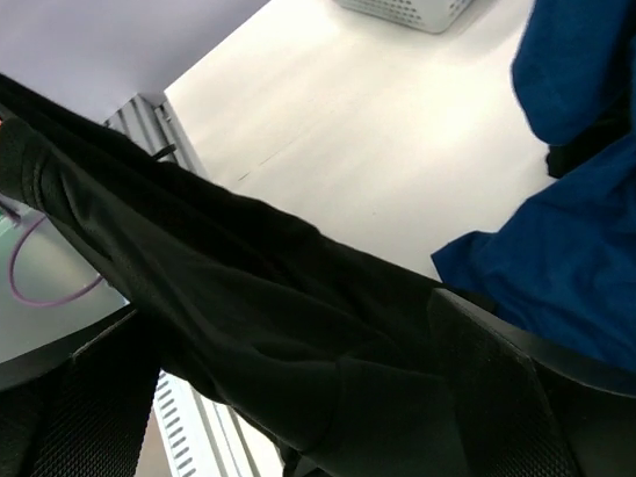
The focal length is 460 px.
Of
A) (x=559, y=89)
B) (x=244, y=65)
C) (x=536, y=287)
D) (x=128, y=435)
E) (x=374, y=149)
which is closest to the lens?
(x=128, y=435)

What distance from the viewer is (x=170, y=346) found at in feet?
0.422

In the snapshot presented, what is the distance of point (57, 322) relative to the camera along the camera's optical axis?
606mm

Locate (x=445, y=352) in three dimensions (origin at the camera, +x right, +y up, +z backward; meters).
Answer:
(0.038, -0.034, -0.137)

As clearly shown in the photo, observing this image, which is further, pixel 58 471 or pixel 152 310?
pixel 152 310

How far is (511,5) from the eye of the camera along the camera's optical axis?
508mm

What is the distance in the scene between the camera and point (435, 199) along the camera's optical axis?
445mm

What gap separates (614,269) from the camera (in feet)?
1.124

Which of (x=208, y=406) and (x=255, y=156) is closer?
(x=208, y=406)

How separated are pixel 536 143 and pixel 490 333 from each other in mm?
377

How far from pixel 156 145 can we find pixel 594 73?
1.951ft

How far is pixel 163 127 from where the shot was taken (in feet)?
2.328

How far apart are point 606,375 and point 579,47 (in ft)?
0.625

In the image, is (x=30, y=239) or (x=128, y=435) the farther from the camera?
(x=30, y=239)

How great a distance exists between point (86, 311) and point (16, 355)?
0.437ft

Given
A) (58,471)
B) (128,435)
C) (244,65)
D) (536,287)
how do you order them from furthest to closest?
(244,65) → (536,287) → (128,435) → (58,471)

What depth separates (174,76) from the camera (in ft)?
2.531

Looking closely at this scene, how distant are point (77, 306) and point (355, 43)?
510mm

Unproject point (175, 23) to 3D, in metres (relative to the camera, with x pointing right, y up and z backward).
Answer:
(-0.226, 0.341, -0.713)

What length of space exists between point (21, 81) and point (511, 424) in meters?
0.798

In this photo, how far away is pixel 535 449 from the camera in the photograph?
84 millimetres

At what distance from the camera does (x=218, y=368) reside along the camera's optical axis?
0.393ft

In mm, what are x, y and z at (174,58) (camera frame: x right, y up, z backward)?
(-240, 301, -750)
